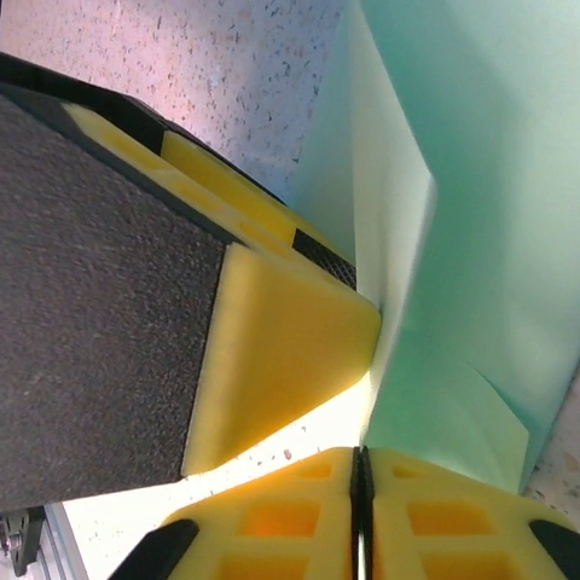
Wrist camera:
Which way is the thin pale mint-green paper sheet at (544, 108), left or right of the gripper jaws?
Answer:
Right.
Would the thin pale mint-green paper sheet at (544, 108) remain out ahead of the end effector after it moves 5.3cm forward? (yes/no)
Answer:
No.
